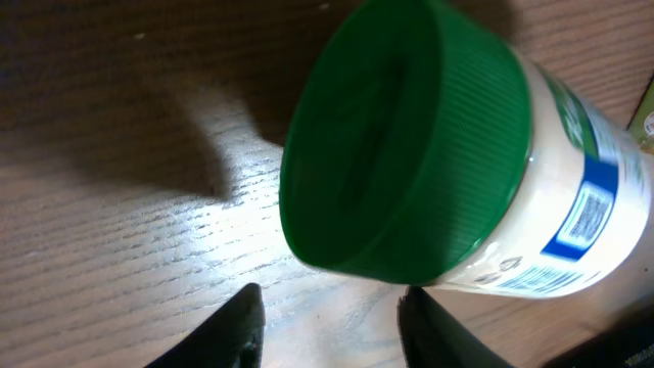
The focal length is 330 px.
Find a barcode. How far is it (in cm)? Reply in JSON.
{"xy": [582, 228], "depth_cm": 7.9}
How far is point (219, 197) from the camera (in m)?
0.112
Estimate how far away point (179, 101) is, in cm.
9.5
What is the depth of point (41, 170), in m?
0.090
